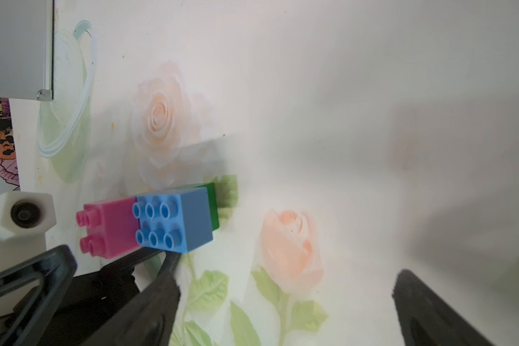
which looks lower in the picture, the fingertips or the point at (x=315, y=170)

the fingertips

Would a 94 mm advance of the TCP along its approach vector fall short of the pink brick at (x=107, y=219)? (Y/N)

N

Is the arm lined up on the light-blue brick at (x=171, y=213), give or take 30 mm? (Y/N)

N

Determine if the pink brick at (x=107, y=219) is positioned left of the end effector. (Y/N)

Y

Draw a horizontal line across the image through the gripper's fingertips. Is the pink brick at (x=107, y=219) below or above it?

above

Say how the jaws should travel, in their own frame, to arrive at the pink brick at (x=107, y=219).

left: 116 mm, down: 20 mm, forward: 53 mm

